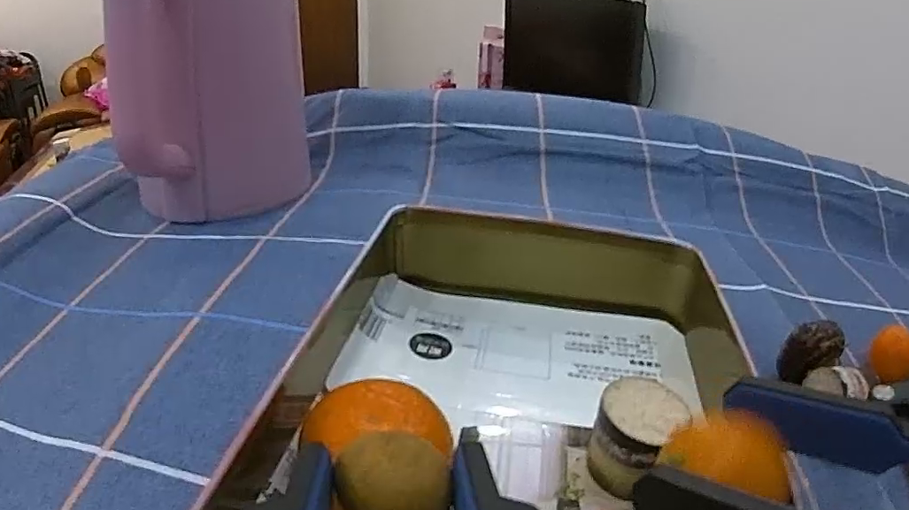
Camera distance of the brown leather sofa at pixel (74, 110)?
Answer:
approximately 2694mm
